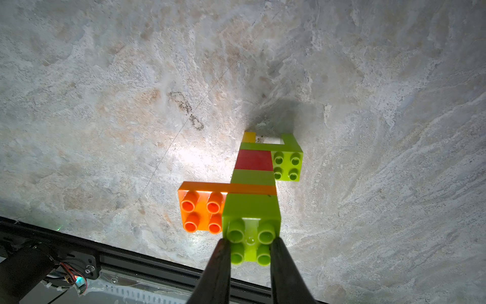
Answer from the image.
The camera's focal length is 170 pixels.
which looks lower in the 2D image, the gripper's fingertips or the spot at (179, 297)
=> The spot at (179, 297).
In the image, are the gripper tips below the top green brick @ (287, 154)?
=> Yes.
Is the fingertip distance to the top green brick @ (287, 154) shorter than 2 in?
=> No.
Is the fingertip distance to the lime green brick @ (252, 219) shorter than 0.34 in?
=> No.
